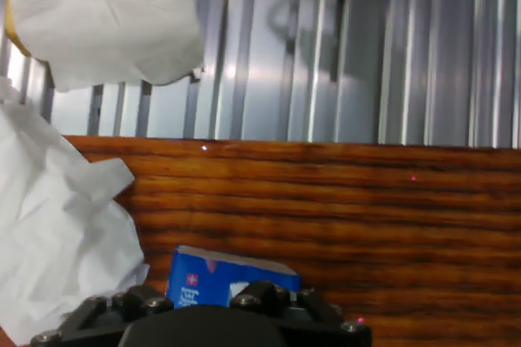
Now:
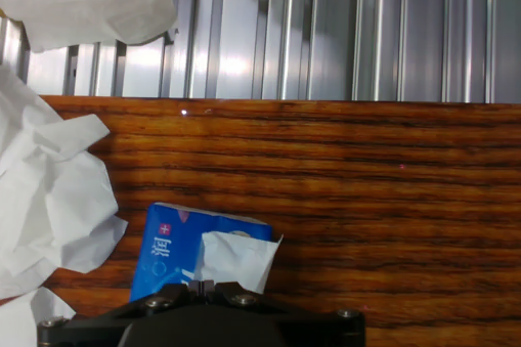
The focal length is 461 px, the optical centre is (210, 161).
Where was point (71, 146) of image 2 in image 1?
[95, 191]
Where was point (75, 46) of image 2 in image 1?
[100, 85]
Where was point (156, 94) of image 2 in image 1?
[180, 134]
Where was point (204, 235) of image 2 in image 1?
[232, 286]
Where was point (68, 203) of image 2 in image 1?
[92, 248]
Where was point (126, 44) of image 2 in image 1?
[152, 84]
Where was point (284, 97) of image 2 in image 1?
[310, 138]
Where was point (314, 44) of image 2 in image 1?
[341, 85]
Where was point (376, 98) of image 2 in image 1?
[403, 141]
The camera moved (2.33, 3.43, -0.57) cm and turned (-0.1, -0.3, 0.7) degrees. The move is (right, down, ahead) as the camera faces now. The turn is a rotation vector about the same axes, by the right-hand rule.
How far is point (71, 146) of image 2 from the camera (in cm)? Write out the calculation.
In image 1: (95, 191)
Lens distortion: small
With the camera's turn undone = (95, 191) rotated by (0.1, 0.3, -0.7) degrees = (98, 192)
Shift in y = 192 - 146 = 46 px
Pixels from centre = 192 - 161 = 31 px
Depth = (focal length * move down - pixels from centre * move ahead) / shift = (461 * 3.43 - 31 * (-0.57)) / 46 = (1581.23 - (-17.67)) / 46 = 1598.9 / 46 = 34.8 cm
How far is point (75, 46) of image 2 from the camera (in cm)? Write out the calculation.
In image 1: (100, 85)
Lens distortion: small
With the camera's turn undone = (100, 85) rotated by (0.1, 0.3, -0.7) degrees = (102, 86)
Shift in y = 86 - 46 = 40 px
Pixels from centre = 86 - 161 = -75 px
Depth = (focal length * move down - pixels from centre * move ahead) / shift = (461 * 3.43 - (-75) * (-0.57)) / 40 = (1581.23 - 42.75) / 40 = 1538.48 / 40 = 38.5 cm
